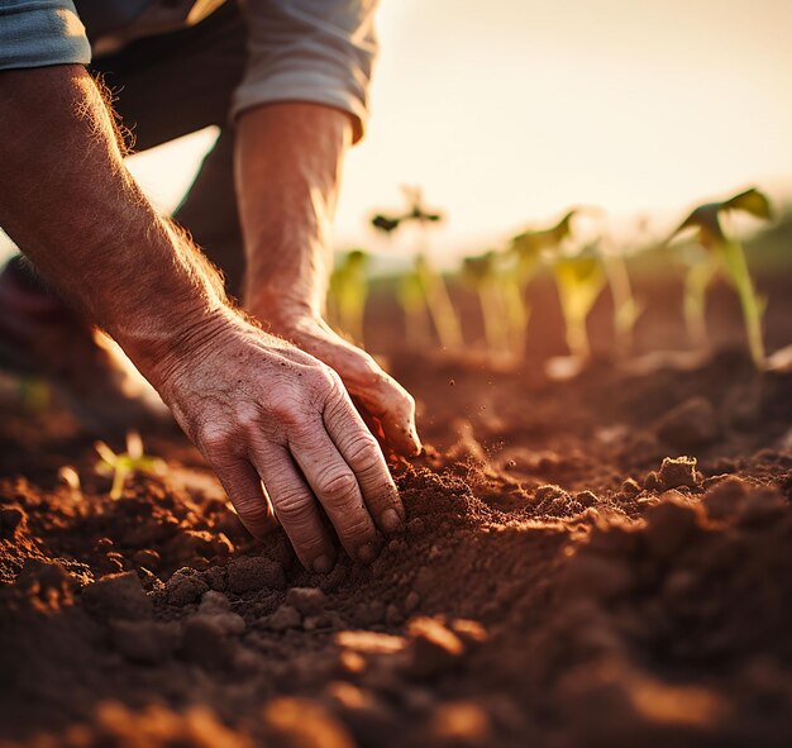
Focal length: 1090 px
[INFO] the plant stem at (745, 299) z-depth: 105.0 centimetres
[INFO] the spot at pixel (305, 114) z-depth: 86.2 centimetres
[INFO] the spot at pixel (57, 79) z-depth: 67.7 centimetres
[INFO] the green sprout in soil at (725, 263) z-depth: 106.6 centimetres
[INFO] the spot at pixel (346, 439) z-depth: 67.3 centimetres
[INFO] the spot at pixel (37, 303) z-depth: 111.1 centimetres
